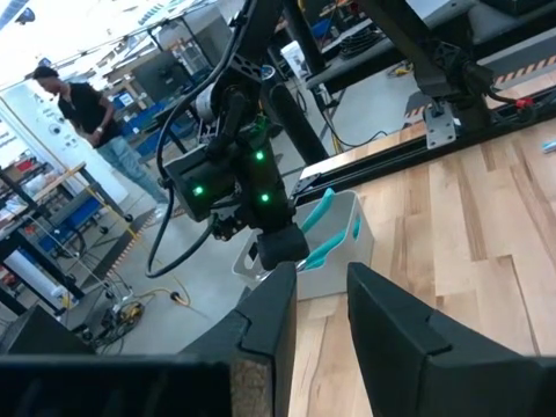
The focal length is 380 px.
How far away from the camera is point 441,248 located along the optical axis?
1.585 ft

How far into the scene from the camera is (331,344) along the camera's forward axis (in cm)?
45.7

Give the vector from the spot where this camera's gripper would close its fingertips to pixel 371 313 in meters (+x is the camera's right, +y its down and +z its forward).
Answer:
(0.009, 0.004, -0.023)

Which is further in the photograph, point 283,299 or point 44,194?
point 44,194

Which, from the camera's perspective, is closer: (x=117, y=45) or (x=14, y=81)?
(x=14, y=81)

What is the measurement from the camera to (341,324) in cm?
47.3

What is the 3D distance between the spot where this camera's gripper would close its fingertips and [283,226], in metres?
0.387

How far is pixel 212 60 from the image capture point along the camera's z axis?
494.0 cm

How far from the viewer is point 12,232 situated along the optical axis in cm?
283.0

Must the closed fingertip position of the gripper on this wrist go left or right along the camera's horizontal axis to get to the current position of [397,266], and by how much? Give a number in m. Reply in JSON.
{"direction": "right", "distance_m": 0.149}

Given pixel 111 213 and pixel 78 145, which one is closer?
pixel 111 213

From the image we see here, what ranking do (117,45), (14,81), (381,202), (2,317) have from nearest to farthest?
(381,202), (2,317), (14,81), (117,45)

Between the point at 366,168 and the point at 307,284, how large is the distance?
1.047 ft

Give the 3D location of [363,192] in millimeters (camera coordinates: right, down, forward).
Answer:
(162, -30, 710)

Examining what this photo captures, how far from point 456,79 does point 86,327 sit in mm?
3160

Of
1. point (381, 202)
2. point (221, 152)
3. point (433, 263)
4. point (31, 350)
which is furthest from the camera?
point (31, 350)

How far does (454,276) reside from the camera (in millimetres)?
435

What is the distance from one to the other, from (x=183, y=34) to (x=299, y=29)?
4.258 metres

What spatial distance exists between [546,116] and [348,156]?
0.391 meters

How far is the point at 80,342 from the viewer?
2.490 m

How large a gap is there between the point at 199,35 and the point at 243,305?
5.345 m

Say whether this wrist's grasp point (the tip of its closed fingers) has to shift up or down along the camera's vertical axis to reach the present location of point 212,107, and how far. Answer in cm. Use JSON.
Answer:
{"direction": "up", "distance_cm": 13.1}

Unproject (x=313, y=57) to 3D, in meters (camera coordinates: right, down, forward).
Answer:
(0.103, -0.438, 1.086)

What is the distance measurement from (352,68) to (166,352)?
1.943m

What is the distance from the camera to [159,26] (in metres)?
4.654

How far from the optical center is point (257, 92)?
42.3 centimetres

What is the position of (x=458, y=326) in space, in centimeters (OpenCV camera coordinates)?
(3.2, 2.1, 6.6)
